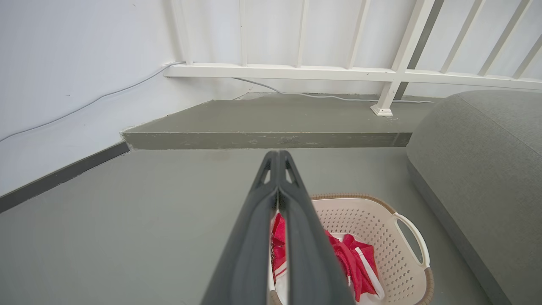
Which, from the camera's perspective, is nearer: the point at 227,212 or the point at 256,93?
the point at 227,212

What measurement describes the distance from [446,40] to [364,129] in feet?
1.89

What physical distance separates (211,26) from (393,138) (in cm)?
78.8

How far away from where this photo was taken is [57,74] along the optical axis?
0.50 metres

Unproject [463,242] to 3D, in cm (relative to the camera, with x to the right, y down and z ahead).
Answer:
(43.4, 21.9, 44.7)

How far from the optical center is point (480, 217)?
1.293ft

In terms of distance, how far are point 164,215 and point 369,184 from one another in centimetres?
61.0

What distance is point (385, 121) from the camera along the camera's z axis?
82.5 cm

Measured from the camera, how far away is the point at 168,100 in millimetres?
760

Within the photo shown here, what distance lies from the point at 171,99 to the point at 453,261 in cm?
96.1

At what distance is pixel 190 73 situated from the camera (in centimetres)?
70.7

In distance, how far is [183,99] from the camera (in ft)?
2.64

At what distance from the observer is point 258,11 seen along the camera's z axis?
81.7 centimetres

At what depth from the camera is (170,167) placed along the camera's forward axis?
2.242 feet

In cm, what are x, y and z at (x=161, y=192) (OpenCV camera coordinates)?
(-31.8, 13.8, 60.6)

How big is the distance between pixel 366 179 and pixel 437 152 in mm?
215

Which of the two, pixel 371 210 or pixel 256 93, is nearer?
pixel 371 210

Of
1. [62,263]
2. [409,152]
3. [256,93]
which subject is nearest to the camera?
[62,263]

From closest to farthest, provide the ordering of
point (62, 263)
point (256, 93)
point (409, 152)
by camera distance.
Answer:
point (62, 263) → point (409, 152) → point (256, 93)

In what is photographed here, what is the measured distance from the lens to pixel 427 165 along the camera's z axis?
53.5cm

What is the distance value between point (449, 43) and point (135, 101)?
1279mm

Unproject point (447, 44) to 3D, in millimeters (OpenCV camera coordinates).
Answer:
(777, -445, 876)
